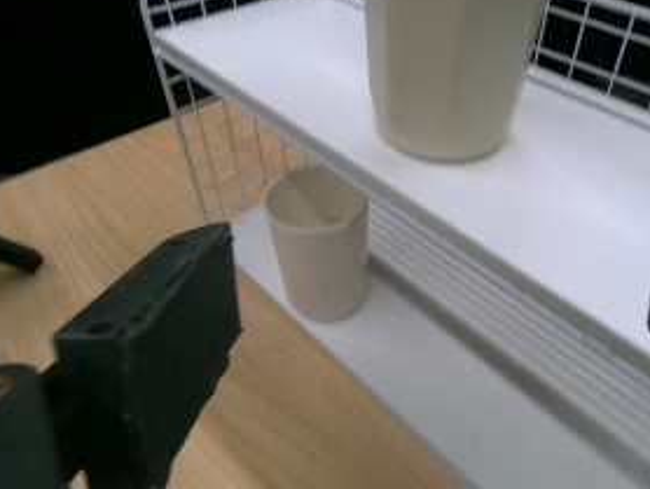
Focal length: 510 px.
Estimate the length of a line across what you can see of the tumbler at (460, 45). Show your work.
Actual span ≈ 7.5 cm
Edges: (368, 45), (534, 45)
Span in pixels = 534 − 368 = 166 px
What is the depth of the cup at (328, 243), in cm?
34.7
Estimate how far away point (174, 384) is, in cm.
6.9
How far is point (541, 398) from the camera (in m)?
0.350
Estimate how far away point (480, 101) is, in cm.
23.1
